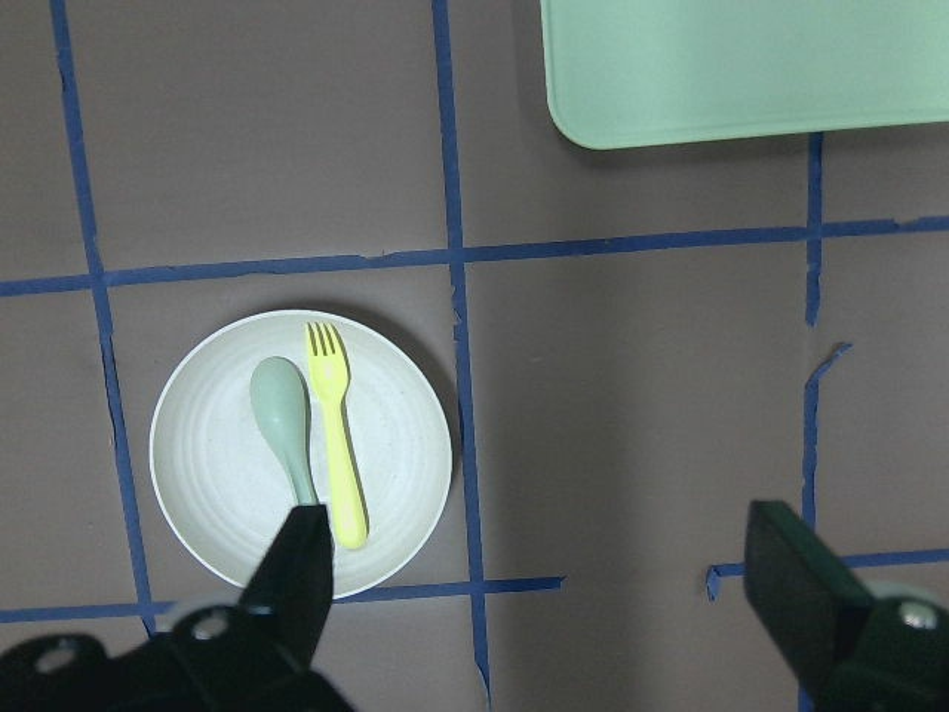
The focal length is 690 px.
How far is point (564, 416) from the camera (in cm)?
48.6
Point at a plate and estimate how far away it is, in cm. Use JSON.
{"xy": [223, 485], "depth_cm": 49.1}
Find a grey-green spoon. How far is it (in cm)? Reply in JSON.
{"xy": [278, 392], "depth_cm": 47.7}
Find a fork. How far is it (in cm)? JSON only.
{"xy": [323, 344], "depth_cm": 47.1}
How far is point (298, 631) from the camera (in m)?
0.121
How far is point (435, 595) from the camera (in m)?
0.508
